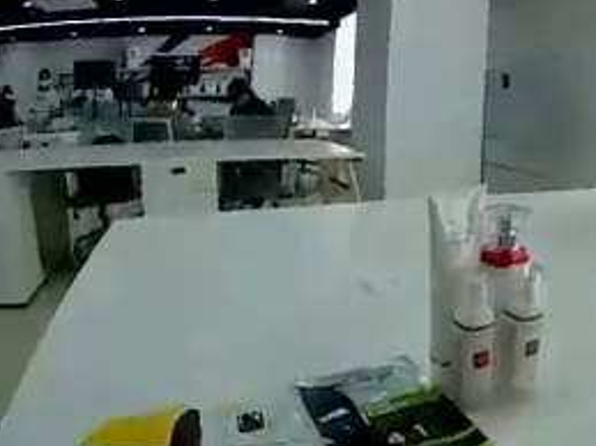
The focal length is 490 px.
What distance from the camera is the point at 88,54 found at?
572.7 centimetres

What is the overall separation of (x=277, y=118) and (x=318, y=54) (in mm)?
2210

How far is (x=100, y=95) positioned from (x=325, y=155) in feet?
12.227

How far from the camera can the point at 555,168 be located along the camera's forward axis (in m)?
3.029

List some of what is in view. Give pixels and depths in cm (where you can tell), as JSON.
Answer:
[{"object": "clear pump cap", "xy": [505, 242]}, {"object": "taller white tube", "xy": [452, 226], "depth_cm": 36.9}]

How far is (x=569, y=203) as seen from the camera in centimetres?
116.5

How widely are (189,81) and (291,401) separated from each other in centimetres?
484.0

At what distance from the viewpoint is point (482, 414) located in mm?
366

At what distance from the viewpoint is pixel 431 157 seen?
2892mm

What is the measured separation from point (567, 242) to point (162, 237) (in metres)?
0.802

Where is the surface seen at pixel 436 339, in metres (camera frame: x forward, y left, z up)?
(0.394, -0.113, -0.100)

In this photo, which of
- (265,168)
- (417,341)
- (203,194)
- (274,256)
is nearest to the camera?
(417,341)

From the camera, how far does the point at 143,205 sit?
2.350 m

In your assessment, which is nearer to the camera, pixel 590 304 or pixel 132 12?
pixel 590 304

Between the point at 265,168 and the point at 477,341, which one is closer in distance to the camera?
the point at 477,341

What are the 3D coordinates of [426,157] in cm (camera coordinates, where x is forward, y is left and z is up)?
(288.7, -78.6, 40.3)

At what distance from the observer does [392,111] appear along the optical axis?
2764 mm

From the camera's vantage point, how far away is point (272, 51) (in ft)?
18.055
